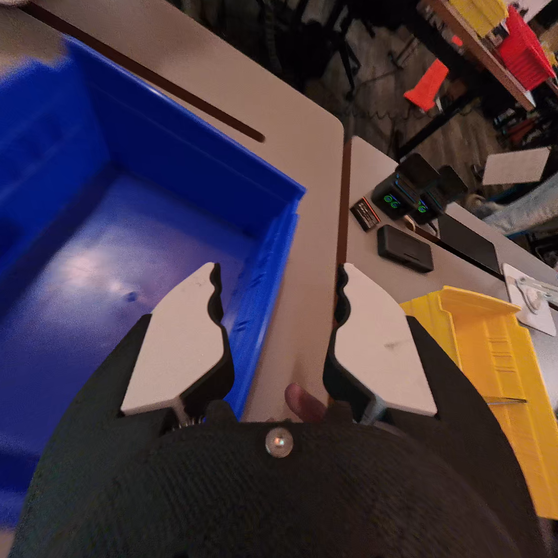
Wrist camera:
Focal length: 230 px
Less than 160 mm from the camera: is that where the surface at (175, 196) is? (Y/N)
N

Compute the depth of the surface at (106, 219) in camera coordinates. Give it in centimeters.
About 23.8 cm.

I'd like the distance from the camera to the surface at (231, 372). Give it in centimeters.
The surface at (231, 372) sits about 7.6 cm away.

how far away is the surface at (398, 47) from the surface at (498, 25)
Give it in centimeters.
Best guess: 219.0 cm.

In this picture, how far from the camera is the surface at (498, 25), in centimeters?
Close to 119.9 cm.

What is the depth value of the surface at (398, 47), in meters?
It's roughly 2.795 m from the lens.

